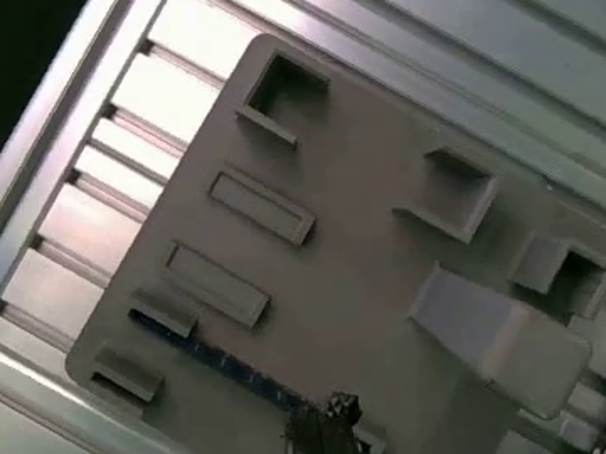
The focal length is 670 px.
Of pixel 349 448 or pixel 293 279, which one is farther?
pixel 293 279

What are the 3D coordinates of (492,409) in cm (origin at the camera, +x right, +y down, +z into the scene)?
(9.9, 9.5, 36.1)

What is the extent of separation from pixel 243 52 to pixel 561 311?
21.5 cm

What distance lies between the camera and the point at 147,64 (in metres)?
0.35

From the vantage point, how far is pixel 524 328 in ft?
0.70

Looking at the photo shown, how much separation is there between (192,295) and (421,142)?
143mm

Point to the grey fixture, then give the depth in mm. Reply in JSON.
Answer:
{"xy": [329, 216], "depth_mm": 349}

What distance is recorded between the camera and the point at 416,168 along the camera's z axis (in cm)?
34.9

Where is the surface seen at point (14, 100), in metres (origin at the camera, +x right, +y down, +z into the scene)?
(-0.498, -0.219, 1.115)

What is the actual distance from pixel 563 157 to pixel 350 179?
11.6cm

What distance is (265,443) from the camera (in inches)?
13.86

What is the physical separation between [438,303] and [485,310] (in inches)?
2.80

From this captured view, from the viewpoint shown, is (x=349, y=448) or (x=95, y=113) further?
(x=95, y=113)

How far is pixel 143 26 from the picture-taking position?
34.7 cm

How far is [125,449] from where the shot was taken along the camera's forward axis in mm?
357

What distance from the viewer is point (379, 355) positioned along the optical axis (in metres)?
0.35

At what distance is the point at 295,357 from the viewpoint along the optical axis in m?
0.35
